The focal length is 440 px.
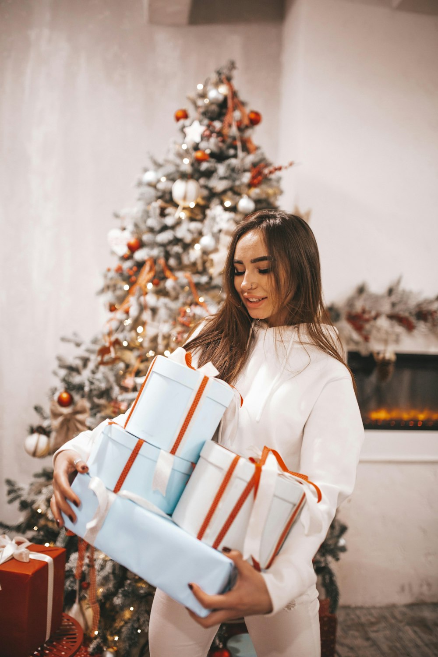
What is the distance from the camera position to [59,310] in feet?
10.3

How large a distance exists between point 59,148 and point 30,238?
26.2 inches

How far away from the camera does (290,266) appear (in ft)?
4.16

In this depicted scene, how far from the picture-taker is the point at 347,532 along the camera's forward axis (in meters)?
2.62

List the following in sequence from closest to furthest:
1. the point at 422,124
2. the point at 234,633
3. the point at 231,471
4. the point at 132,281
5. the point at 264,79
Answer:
1. the point at 231,471
2. the point at 234,633
3. the point at 132,281
4. the point at 422,124
5. the point at 264,79

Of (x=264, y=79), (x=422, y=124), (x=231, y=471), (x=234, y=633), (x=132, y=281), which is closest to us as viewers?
(x=231, y=471)

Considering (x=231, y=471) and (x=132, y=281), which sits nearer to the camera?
(x=231, y=471)

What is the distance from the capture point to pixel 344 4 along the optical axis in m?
2.81

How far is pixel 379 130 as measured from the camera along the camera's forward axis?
2.79 m

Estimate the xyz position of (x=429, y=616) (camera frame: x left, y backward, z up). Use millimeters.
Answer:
(-1199, -2535, -1642)

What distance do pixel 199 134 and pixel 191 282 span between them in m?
0.75

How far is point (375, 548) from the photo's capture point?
2.63 metres

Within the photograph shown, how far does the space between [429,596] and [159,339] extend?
2.26 meters

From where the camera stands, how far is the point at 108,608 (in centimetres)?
183

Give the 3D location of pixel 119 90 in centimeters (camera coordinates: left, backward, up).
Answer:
(70, -314, 169)

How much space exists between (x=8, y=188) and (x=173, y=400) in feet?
8.82

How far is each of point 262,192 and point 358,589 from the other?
2346 millimetres

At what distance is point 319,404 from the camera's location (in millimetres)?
1145

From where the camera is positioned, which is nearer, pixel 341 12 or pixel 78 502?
pixel 78 502

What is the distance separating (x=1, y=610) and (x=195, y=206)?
1840 millimetres

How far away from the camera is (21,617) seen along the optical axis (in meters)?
1.27

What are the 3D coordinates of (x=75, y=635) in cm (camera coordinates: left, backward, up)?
(47, -145, -100)
